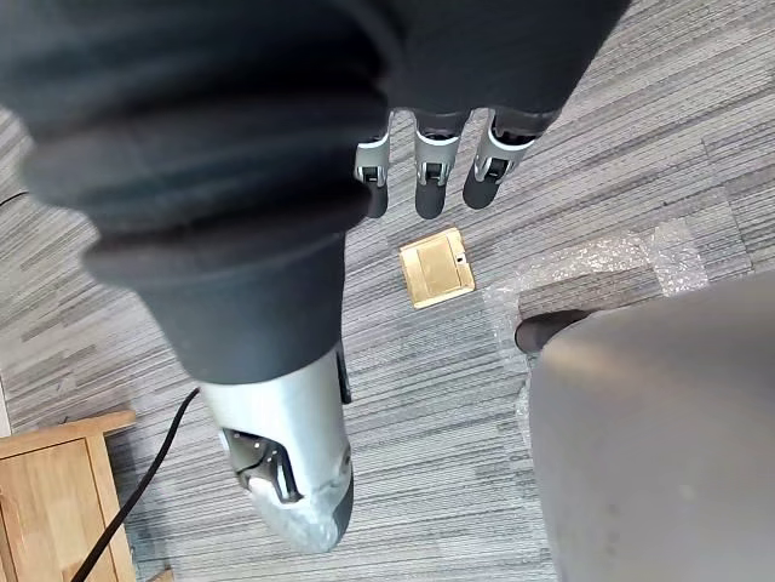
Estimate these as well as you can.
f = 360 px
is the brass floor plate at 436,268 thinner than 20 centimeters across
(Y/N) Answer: Y
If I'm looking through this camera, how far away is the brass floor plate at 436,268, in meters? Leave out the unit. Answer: 0.631
